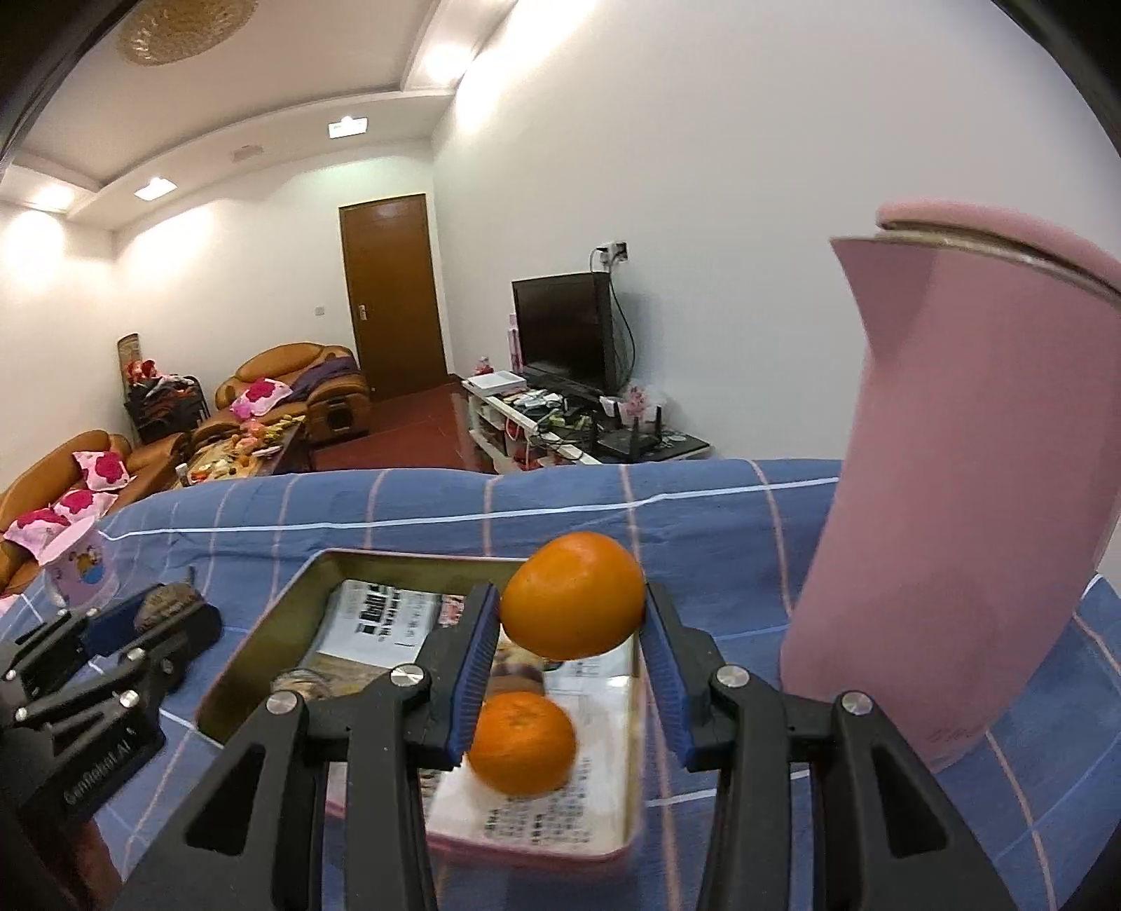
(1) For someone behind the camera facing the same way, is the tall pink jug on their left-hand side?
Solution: no
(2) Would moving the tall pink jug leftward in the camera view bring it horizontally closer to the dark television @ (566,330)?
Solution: yes
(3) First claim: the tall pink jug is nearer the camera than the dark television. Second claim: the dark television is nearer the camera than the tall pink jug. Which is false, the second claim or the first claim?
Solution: the second claim
